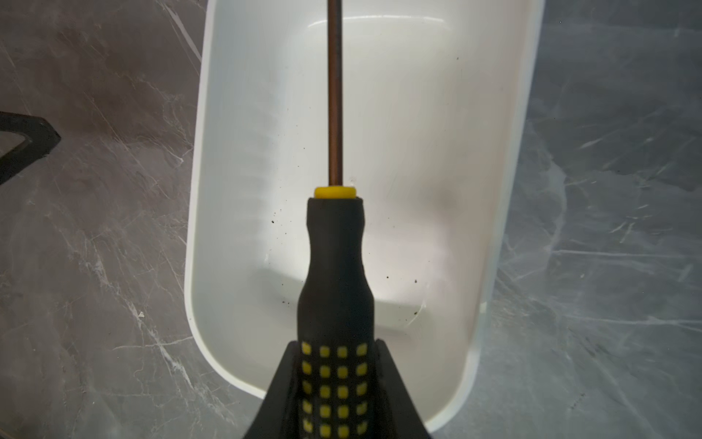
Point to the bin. (509, 152)
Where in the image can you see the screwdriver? (337, 266)
